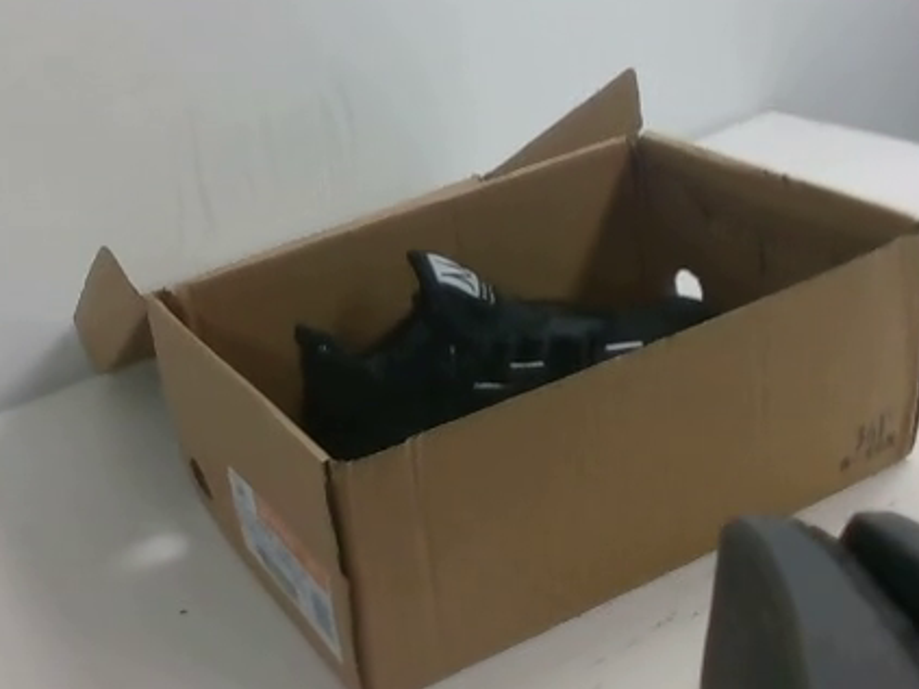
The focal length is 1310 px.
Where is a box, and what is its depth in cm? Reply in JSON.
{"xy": [605, 470], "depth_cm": 57.1}
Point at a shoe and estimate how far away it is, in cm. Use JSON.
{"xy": [474, 359], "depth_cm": 66.4}
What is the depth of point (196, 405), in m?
0.66
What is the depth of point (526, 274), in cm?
78.1
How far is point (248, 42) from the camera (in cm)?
87.1
